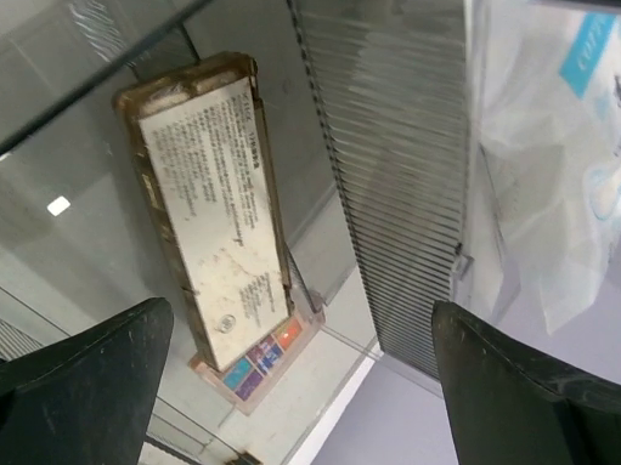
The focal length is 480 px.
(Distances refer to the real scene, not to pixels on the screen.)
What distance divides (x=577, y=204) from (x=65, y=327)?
22.8 cm

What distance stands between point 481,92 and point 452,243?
6.4 centimetres

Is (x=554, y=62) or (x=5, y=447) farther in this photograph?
(x=554, y=62)

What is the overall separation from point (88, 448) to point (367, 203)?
4.68 inches

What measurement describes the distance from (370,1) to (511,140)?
5.0cm

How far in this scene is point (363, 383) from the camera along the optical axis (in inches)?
28.63

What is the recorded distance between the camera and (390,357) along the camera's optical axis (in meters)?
0.297

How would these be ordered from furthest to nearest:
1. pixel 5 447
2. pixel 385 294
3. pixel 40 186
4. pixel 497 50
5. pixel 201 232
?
pixel 385 294, pixel 40 186, pixel 201 232, pixel 497 50, pixel 5 447

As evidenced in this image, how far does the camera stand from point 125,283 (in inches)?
9.99

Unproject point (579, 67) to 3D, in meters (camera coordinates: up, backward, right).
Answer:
(0.041, -0.118, 0.067)

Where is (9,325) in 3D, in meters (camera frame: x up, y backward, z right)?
(-0.041, -0.206, -0.131)

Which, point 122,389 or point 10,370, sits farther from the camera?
point 122,389

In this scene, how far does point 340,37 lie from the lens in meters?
0.123

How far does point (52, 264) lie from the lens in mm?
216

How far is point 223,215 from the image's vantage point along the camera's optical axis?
0.600 feet

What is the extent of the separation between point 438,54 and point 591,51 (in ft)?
0.141

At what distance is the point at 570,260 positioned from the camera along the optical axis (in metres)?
0.176

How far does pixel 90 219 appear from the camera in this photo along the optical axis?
22.3 cm

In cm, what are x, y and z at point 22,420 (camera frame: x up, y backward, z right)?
(-3.1, -7.6, -4.7)

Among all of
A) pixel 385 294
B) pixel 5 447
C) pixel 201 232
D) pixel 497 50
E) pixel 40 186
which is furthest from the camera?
pixel 385 294

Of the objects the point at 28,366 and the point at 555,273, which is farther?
the point at 555,273

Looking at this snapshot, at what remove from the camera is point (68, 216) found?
0.702 feet

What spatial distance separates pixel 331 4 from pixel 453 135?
0.148ft
